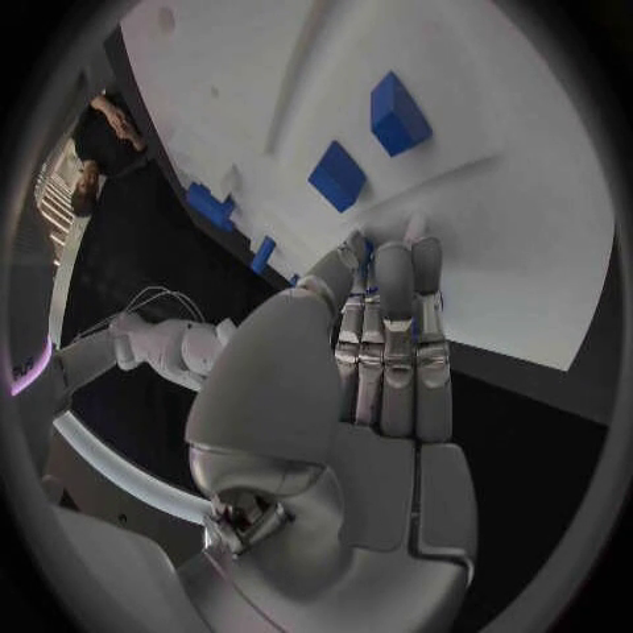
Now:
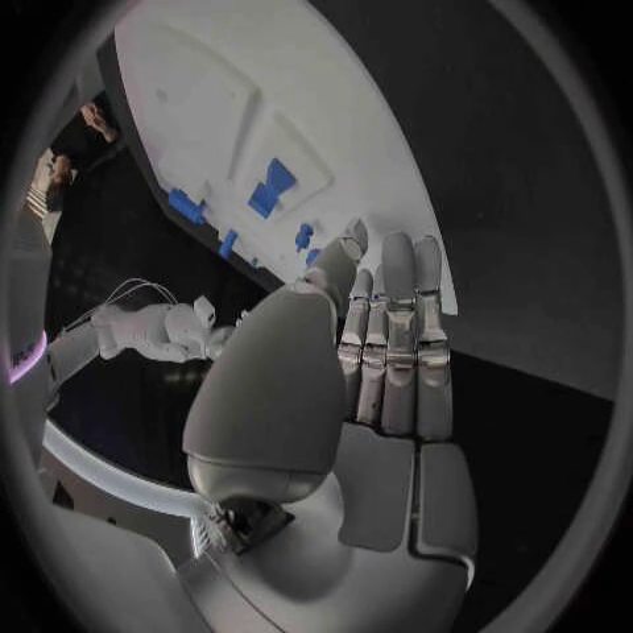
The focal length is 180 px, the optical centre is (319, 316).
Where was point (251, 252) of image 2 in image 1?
[291, 267]
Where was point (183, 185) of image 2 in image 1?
[205, 176]
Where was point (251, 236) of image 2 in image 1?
[294, 247]
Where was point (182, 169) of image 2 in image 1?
[201, 150]
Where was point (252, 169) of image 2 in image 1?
[318, 119]
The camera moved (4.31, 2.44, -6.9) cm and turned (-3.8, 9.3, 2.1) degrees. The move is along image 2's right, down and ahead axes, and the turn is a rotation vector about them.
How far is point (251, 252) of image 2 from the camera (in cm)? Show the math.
Match in image 1: (291, 267)
Lens distortion: too large to triangulate
Depth by eye ~ 32.4 cm
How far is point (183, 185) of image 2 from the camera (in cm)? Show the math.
Match in image 1: (205, 176)
Lens distortion: too large to triangulate
Depth by eye ~ 19.0 cm
